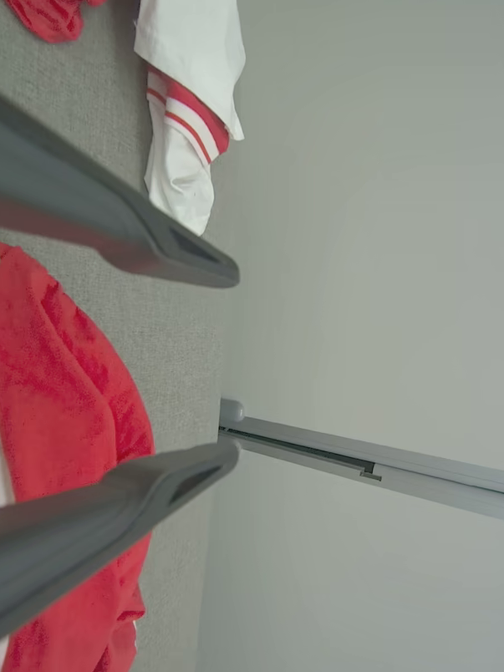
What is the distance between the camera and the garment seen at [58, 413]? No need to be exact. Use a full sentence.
The garment seen at [58, 413] appears at a camera distance of 195 mm.
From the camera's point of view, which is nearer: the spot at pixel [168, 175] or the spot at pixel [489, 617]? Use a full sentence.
Depth-wise, of the spot at pixel [168, 175] and the spot at pixel [489, 617], the nearer is the spot at pixel [168, 175].
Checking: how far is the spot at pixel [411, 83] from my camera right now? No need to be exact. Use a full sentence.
The image puts the spot at pixel [411, 83] at a depth of 658 mm.
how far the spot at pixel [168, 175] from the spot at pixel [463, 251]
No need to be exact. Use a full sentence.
The 3D distance between the spot at pixel [168, 175] and the spot at pixel [463, 251] comes to 480 mm.
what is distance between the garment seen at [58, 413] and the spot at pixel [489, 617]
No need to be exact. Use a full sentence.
Between the garment seen at [58, 413] and the spot at pixel [489, 617], the distance is 687 mm.
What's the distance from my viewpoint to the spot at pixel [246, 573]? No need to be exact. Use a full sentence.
The camera is separated from the spot at pixel [246, 573] by 740 mm.
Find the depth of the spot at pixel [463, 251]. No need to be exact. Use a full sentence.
The distance from the camera to the spot at pixel [463, 251] is 610 mm.
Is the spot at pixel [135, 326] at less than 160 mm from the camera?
no
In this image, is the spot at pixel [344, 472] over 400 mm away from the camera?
yes
